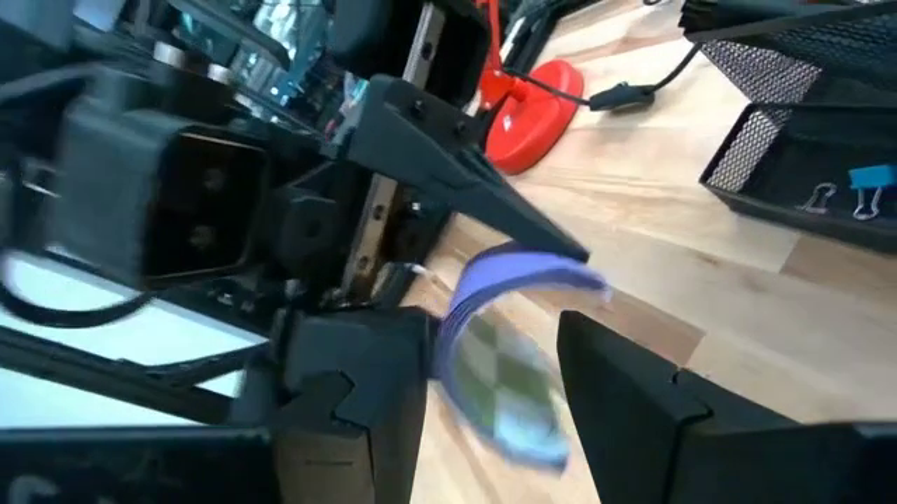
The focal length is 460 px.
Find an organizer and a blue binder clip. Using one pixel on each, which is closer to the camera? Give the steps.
Organizer: at (795, 146), depth ≈ 25.8 cm
Blue binder clip: at (873, 177), depth ≈ 21.6 cm
Compare the depths: 21.6 < 25.8
Answer: blue binder clip
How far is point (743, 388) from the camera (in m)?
0.228
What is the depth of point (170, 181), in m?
0.116
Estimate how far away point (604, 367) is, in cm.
7.9
